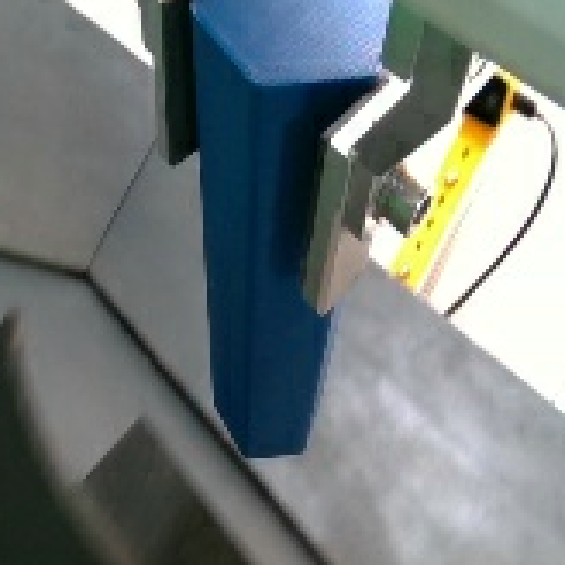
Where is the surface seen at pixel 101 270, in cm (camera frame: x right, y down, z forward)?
(-16.8, -0.9, 48.8)

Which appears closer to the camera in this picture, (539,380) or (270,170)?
(270,170)

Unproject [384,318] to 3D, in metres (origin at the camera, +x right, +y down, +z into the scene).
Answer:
(0.085, 0.023, 0.471)

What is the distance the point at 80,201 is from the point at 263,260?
15.24 inches

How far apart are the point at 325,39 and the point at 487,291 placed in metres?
0.48

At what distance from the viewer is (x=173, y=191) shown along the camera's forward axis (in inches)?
21.60

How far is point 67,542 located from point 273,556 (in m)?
0.20

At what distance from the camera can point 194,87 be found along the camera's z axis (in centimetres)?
14.5

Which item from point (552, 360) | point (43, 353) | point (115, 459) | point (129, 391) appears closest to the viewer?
point (115, 459)

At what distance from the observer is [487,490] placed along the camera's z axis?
0.39 metres

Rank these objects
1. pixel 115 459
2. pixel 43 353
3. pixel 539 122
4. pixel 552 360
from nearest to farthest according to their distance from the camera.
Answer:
pixel 115 459
pixel 43 353
pixel 552 360
pixel 539 122

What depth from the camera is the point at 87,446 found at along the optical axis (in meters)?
0.30

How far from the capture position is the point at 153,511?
25.6 centimetres

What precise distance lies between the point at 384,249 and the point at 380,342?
15.9 centimetres

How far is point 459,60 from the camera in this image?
0.09 m

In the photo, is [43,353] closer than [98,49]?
Yes

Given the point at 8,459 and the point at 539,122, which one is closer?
the point at 8,459

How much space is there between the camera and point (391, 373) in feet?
1.44

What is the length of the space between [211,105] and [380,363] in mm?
336

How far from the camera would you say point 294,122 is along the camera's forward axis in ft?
0.40

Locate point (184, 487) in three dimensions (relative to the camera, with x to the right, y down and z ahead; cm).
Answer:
(-4.9, 7.7, 26.3)

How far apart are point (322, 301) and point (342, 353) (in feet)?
1.04

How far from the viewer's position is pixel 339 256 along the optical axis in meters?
0.13
